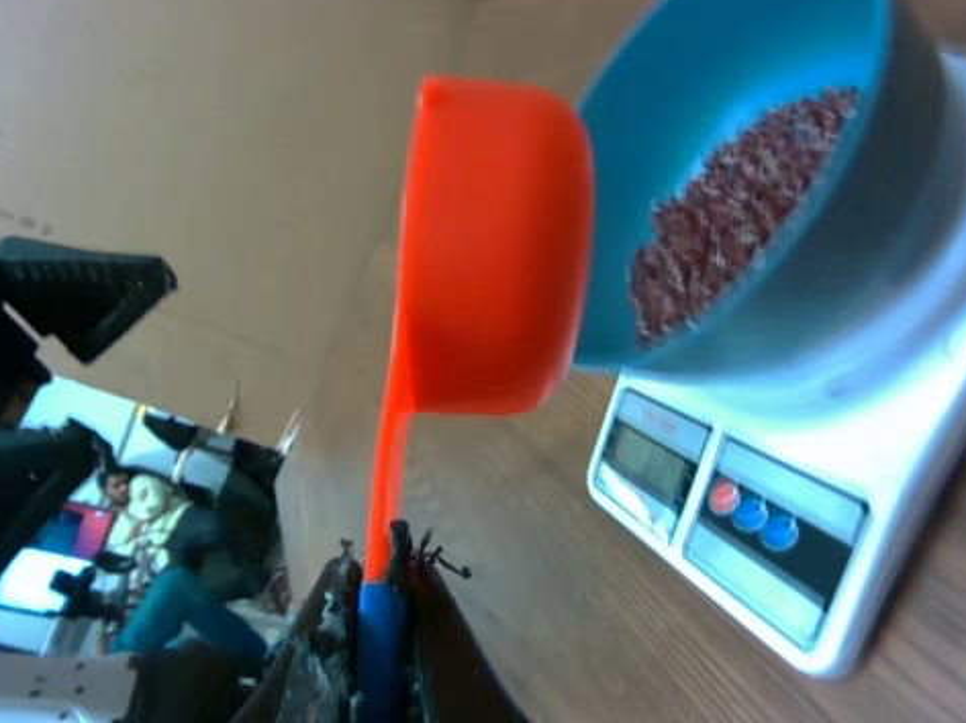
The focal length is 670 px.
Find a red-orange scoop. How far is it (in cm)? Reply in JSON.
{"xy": [499, 168], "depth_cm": 9.9}
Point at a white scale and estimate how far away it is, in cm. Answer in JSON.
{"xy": [766, 470], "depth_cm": 25.1}
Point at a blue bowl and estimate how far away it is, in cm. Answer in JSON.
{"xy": [736, 50], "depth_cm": 27.6}
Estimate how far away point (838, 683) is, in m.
0.222
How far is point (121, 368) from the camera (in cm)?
103.6
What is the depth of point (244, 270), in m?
1.018
